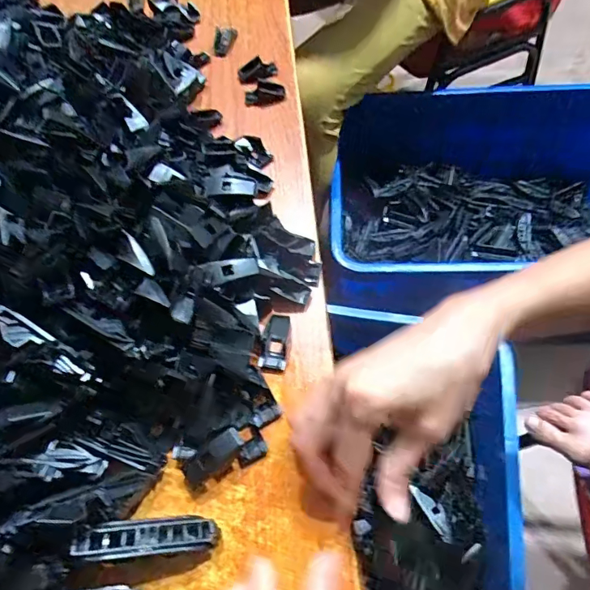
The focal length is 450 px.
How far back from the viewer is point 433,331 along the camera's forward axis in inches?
9.78

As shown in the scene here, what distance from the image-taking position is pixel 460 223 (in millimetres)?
779

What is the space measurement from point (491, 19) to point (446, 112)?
0.177 m

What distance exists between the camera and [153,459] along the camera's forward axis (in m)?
0.279

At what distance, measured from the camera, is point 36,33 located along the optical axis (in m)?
0.412

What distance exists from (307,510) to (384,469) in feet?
0.215

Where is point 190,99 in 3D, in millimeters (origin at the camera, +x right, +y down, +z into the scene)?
(-107, -200, 463)

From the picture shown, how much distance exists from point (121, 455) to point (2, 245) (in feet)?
0.530

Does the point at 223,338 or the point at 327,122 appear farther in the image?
the point at 327,122

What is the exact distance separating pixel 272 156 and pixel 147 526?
1.022 ft

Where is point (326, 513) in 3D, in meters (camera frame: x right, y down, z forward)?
(0.019, 0.132, 0.273)

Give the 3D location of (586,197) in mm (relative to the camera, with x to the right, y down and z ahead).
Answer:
(659, -221, 1023)

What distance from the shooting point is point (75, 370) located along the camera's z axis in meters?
0.281

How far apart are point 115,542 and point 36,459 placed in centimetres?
6.4

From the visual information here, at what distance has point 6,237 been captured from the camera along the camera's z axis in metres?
0.307

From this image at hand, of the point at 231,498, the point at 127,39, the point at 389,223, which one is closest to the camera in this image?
the point at 231,498

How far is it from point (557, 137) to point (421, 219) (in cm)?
42.2

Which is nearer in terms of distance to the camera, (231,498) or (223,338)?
(231,498)

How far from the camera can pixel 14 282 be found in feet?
0.972

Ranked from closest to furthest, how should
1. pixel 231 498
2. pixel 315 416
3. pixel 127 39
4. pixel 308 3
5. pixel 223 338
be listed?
pixel 315 416, pixel 231 498, pixel 223 338, pixel 127 39, pixel 308 3

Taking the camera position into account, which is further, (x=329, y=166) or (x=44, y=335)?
(x=329, y=166)

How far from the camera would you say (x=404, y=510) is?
0.235 m

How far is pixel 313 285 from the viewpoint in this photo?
35.0 cm
